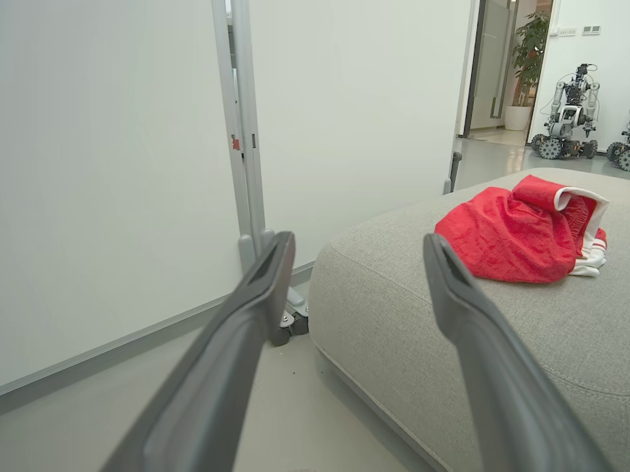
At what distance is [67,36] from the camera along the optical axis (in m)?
0.556

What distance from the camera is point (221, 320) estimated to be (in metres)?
0.076

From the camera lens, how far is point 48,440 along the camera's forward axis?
24.82 inches

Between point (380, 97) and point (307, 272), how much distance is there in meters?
0.632

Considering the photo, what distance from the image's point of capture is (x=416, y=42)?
3.477 feet

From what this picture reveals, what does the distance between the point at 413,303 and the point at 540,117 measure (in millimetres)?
4206

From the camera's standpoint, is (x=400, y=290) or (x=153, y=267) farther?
(x=153, y=267)

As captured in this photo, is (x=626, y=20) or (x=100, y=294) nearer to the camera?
(x=100, y=294)

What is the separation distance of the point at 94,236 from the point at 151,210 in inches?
4.56

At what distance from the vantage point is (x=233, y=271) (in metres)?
0.909

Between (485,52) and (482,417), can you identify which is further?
(485,52)

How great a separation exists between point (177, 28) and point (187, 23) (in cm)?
2.4

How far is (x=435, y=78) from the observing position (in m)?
1.182

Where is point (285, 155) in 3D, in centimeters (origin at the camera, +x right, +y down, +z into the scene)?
(-8.1, -22.2, 89.6)

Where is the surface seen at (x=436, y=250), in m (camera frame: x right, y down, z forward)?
(0.038, 0.005, 0.098)

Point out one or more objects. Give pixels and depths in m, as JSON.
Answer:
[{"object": "clothing", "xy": [516, 239], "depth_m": 0.420}, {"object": "seat", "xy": [594, 337], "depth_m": 0.335}]

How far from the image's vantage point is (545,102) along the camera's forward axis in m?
3.386

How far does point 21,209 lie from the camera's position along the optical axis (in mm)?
596
